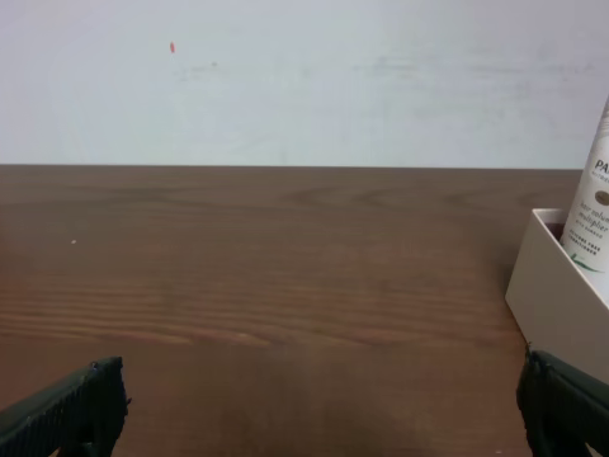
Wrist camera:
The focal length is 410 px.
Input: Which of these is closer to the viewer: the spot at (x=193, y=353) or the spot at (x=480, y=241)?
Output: the spot at (x=193, y=353)
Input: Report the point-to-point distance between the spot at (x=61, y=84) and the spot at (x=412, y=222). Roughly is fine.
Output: 20 inches
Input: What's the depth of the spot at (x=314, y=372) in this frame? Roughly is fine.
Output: 12 inches
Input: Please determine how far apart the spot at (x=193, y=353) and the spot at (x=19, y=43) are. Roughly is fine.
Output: 20 inches
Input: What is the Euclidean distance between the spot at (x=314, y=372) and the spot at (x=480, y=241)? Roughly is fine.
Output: 10 inches
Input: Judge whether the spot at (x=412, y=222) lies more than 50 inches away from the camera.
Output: no
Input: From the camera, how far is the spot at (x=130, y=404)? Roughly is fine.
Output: 11 inches
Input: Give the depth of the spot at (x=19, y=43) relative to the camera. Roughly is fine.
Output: 22 inches
